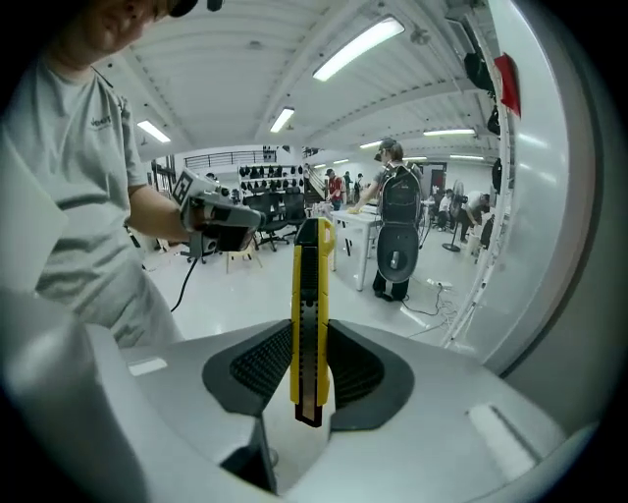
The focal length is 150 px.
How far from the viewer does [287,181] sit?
14.185ft

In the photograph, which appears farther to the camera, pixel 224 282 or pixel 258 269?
pixel 258 269

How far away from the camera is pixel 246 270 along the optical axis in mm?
2061

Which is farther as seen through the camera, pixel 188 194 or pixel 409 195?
pixel 409 195

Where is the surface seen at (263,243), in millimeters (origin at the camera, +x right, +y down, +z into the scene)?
(-1036, -136, 2915)

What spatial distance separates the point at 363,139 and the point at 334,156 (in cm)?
109.5

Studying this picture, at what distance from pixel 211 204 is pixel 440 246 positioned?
379.2cm

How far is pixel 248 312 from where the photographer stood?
1.311 metres

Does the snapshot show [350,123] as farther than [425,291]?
Yes

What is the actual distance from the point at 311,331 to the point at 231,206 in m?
0.206

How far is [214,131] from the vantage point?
2.800m

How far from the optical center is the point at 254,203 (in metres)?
2.709

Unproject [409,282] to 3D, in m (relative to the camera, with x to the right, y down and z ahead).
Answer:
(1.195, 0.410, 1.655)

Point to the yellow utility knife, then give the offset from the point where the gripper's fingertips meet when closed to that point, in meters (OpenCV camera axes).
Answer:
[311, 305], offset (0.005, -0.014, -0.005)

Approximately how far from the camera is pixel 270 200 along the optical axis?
301.3 cm

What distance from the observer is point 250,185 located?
3.888 meters

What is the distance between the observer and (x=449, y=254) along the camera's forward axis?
224.3 centimetres

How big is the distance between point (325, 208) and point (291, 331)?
13.123 feet
